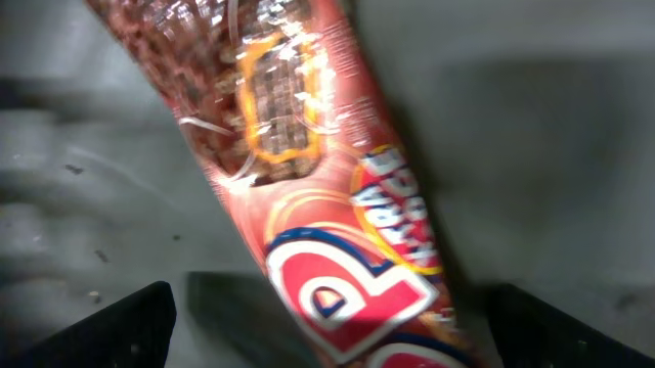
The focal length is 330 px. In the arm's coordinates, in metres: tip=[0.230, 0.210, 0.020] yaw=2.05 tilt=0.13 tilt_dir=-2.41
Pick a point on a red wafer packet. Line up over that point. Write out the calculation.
Red wafer packet: at (253, 66)
Where the gripper would land: (326, 302)
Error right in the image ~ -0.016 m
Error up in the image ~ 0.064 m
Image right, in the arm's axes = (cos(yaw), sin(yaw)) = (cos(2.05), sin(2.05)) = (-0.461, 0.887)
Image up, in the arm's axes = (-sin(yaw), cos(yaw)) = (-0.887, -0.461)
Move = error right * image right + error up * image up = -0.016 * (-0.461, 0.887) + 0.064 * (-0.887, -0.461) = (-0.049, -0.044) m
New position = tip + move = (0.230, 0.210) + (-0.049, -0.044) = (0.181, 0.166) m
Length of the move = sqrt((-0.049)**2 + (-0.044)**2) = 0.066 m
Already lined up (within 0.02 m)? 0.066 >= 0.02, so no
